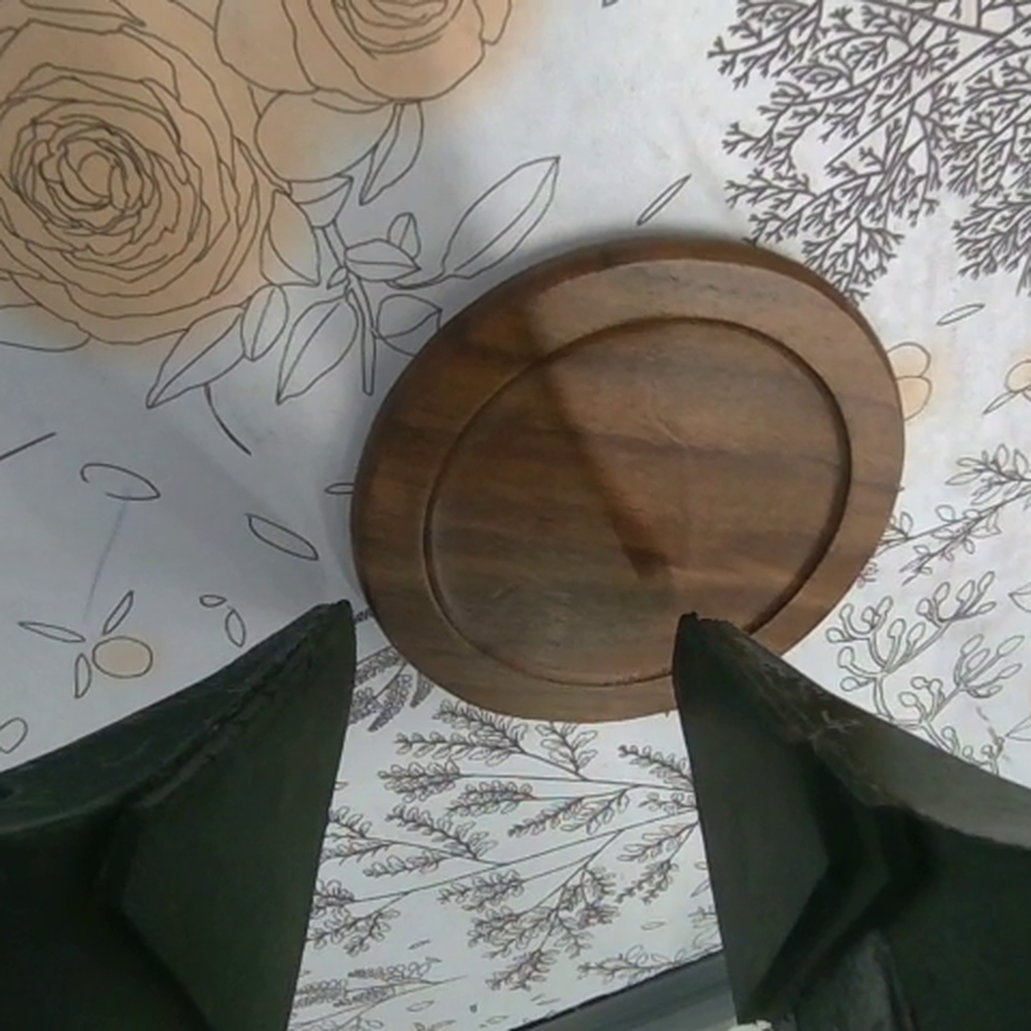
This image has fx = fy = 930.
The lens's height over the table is 122 mm.
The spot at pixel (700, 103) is 0 mm above the table.
